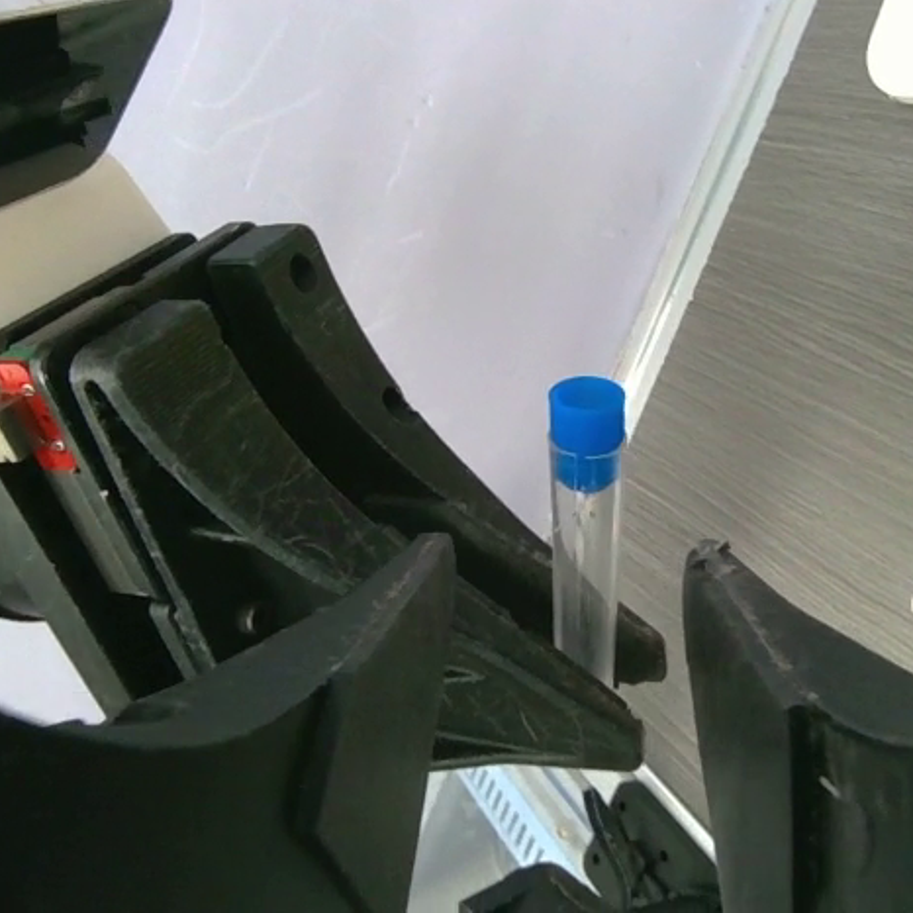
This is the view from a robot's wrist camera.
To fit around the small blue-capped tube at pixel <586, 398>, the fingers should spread 1.1 cm.
